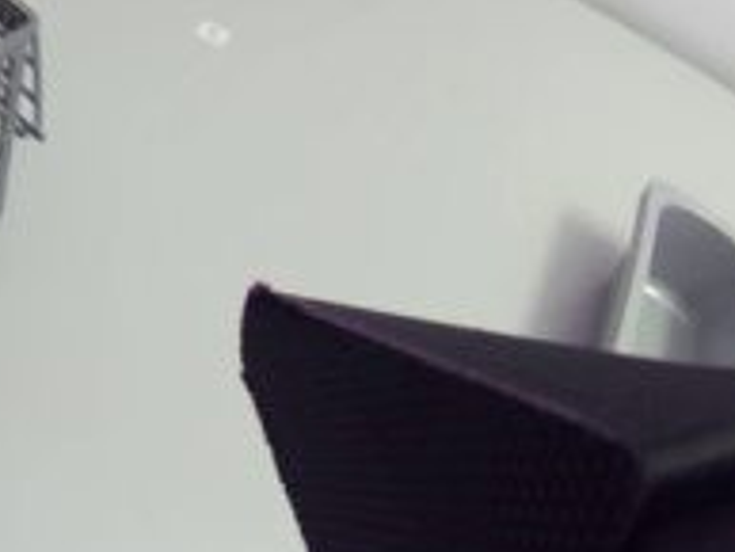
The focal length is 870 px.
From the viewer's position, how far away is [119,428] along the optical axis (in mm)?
334

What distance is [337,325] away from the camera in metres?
0.095

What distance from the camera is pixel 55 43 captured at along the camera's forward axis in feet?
1.451

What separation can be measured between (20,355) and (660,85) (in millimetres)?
524

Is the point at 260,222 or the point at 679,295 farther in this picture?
the point at 679,295

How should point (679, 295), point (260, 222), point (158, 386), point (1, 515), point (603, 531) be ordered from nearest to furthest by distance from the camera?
point (603, 531) < point (1, 515) < point (158, 386) < point (260, 222) < point (679, 295)

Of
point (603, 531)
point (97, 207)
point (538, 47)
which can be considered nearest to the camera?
point (603, 531)

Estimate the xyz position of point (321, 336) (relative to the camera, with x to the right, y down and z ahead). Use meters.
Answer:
(-0.005, 0.007, 0.098)

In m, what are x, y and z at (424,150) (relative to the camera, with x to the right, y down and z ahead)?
(0.034, -0.070, 0.501)

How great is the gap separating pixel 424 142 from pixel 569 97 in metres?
0.148

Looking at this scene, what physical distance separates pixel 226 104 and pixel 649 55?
15.44 inches

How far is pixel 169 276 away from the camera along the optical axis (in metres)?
0.384

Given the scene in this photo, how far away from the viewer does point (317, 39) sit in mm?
527

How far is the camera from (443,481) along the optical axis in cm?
8.0

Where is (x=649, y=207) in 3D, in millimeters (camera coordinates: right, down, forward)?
(155, -28, 453)

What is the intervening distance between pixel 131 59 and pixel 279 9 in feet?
0.389

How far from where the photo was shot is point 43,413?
12.75 inches

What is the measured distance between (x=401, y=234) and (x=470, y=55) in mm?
183

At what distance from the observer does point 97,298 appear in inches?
14.28

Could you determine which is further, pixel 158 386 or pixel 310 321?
pixel 158 386

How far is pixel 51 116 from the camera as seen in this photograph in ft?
1.348

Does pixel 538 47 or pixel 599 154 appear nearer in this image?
pixel 599 154

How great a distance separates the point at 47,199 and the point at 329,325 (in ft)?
1.053
